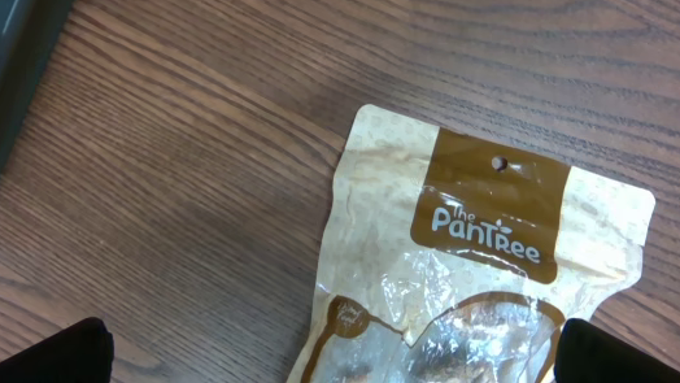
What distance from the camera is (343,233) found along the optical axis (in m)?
0.215

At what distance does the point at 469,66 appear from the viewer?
222mm

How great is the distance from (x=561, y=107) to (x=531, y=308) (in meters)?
0.103

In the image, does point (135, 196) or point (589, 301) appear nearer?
point (589, 301)

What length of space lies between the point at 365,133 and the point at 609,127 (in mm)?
124

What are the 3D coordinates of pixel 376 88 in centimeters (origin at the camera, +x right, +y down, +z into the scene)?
(1.9, -5.4, 22.5)

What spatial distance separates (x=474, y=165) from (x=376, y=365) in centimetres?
11.2

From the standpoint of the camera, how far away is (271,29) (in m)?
0.229

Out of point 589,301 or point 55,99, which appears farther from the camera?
point 55,99

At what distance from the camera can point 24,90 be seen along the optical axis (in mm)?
228

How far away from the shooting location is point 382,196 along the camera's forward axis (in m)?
0.207

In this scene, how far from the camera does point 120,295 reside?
0.239 metres

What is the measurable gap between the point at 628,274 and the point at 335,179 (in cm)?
14.9

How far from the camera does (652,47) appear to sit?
21.6 centimetres

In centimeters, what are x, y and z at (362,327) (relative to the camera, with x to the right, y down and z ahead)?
(1.1, 6.9, 21.4)

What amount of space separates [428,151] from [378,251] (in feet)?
0.191

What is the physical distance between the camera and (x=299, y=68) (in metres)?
0.228

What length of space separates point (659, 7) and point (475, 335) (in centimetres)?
18.8

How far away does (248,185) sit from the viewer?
9.12 inches

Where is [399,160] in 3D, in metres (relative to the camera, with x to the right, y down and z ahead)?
(0.030, -0.016, 0.216)

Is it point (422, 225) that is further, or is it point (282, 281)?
point (282, 281)
